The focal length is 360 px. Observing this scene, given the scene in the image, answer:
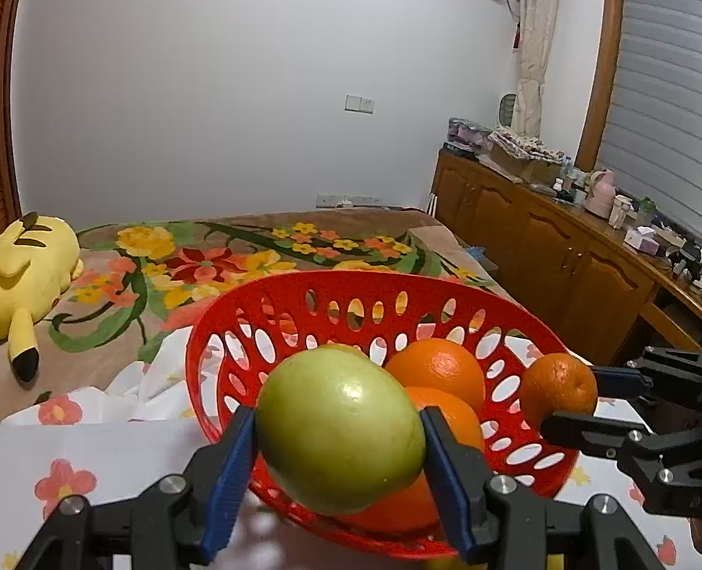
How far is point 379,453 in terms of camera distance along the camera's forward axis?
0.09 meters

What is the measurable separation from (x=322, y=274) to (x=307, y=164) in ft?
6.05

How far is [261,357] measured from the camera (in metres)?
0.25

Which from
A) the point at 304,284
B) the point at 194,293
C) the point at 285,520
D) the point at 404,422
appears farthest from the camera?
the point at 194,293

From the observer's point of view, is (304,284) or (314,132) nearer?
(304,284)

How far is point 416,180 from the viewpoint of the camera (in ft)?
7.52

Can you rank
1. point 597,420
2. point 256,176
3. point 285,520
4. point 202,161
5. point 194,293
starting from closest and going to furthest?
point 597,420
point 285,520
point 194,293
point 202,161
point 256,176

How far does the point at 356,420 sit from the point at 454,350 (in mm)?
169

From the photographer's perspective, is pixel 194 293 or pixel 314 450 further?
pixel 194 293

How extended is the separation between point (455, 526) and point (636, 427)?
0.11 meters

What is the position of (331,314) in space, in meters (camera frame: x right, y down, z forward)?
(-0.017, 0.025, 0.314)

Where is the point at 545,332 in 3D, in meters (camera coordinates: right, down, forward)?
(0.147, 0.033, 0.243)

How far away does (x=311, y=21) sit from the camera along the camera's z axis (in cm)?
152.9

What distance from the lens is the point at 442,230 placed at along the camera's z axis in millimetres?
1460

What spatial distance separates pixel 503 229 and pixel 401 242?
76.4 centimetres

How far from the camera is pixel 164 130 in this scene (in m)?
1.58

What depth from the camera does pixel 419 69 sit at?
1.86 meters

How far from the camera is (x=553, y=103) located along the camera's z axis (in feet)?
5.68

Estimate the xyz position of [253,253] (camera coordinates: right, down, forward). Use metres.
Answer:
(-0.297, -0.098, 1.080)

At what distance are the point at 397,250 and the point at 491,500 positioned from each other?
3.919 feet

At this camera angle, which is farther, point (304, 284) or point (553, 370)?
point (304, 284)

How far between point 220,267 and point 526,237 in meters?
1.40

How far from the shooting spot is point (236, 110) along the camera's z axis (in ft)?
5.51
